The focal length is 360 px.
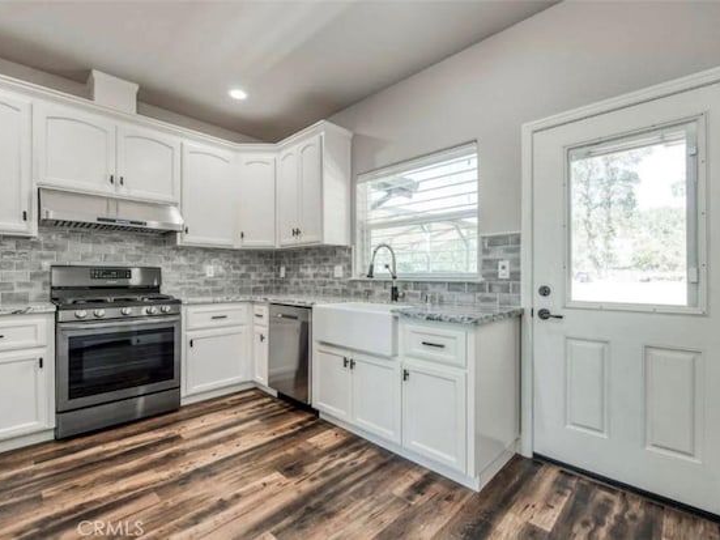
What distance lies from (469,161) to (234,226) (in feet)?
7.67

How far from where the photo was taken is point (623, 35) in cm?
189

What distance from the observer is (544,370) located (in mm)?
2142

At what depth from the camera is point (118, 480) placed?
6.52 feet

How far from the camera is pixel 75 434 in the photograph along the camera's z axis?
252 centimetres

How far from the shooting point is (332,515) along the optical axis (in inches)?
66.7

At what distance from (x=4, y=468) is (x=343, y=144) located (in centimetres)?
318

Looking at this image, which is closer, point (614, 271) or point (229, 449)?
point (614, 271)

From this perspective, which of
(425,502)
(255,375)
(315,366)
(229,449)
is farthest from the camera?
(255,375)

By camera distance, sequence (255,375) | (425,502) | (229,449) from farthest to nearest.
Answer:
(255,375) > (229,449) > (425,502)

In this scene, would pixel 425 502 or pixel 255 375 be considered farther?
pixel 255 375

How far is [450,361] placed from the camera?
1942 millimetres

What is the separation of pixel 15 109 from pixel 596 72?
3.68 meters

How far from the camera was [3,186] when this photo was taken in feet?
8.15

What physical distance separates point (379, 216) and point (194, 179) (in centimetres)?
175

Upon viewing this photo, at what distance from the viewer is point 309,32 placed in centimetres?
242

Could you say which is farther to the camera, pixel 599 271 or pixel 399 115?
pixel 399 115

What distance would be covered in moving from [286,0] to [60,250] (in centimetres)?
255

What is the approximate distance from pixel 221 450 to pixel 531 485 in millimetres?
1827

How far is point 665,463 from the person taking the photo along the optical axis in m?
1.74

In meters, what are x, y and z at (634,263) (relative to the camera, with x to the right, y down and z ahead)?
(1.41, -0.03, 1.85)

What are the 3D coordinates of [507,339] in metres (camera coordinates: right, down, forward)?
(0.87, 0.41, 2.13)

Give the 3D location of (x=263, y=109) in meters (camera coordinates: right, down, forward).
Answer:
(-0.94, -1.56, 3.57)
